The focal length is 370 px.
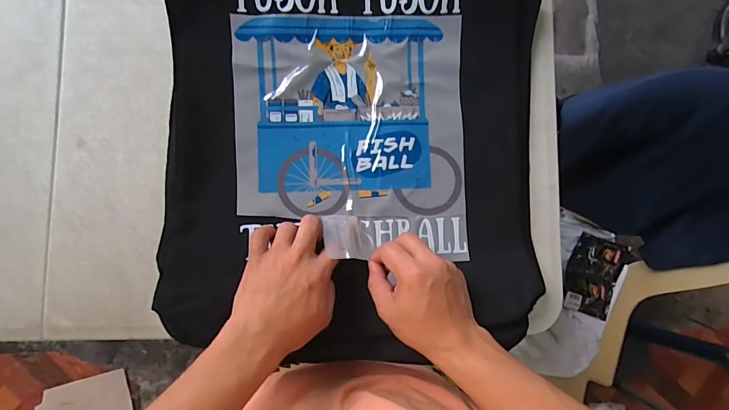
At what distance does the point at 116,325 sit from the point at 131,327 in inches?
0.64

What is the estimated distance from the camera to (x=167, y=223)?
0.42 metres

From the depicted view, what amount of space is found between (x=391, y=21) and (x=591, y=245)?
662mm

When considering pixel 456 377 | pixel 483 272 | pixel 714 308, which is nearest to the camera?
pixel 456 377

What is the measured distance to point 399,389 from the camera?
42.6cm

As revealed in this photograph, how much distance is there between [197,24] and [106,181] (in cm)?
21.7

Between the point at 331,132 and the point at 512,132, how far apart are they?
22.0cm

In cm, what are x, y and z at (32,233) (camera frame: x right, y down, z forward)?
(-38.7, 3.4, 44.0)

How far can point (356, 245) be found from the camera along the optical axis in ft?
1.37

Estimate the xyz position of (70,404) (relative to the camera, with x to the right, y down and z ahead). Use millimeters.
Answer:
(-905, 613, 1160)

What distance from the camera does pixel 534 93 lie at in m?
0.48

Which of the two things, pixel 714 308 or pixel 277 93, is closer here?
pixel 277 93

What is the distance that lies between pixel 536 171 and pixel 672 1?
1.43 m

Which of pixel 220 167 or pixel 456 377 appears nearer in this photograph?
pixel 456 377

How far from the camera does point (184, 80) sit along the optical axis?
1.440 ft

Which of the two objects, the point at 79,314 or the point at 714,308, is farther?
the point at 714,308

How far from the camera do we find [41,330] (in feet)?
1.43

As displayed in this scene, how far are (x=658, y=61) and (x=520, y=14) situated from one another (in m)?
1.38

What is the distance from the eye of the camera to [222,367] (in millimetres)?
305

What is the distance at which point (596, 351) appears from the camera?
2.626 ft

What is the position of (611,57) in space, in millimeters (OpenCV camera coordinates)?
(967, -577, 1446)

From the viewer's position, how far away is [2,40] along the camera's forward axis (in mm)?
457

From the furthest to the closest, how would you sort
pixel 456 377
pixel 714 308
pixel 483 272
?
pixel 714 308, pixel 483 272, pixel 456 377
